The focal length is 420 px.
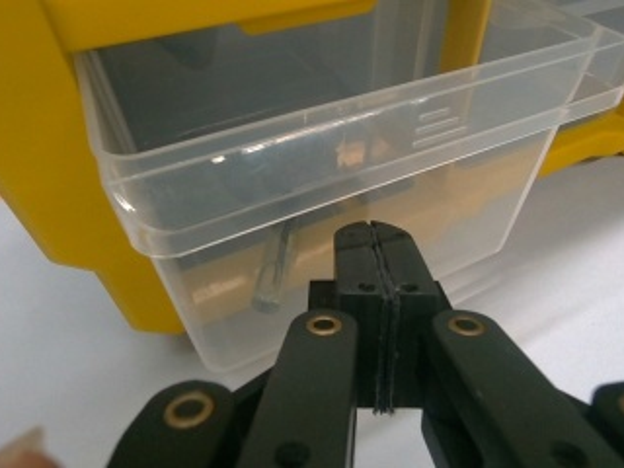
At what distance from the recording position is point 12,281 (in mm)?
188

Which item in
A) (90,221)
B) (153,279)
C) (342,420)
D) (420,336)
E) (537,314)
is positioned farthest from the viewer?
(537,314)

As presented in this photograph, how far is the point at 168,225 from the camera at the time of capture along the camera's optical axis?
0.215 ft

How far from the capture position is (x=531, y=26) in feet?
0.375

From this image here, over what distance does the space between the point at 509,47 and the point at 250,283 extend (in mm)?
112

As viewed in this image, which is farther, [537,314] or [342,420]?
[537,314]

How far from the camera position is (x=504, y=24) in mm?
126

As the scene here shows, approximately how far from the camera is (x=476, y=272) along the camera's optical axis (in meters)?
0.183

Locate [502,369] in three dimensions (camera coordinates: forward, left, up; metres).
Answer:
(0.060, -0.027, -0.019)

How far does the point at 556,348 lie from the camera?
15.8 centimetres

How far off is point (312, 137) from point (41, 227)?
0.251ft

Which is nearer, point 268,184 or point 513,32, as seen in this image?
point 268,184

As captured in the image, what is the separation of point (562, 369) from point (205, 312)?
0.132 m

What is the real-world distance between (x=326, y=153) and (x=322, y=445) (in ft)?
0.143

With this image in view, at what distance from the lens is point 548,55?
3.22 inches

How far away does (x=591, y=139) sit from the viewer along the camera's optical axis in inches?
8.25

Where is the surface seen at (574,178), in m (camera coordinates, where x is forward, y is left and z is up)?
(0.224, -0.142, 0.030)
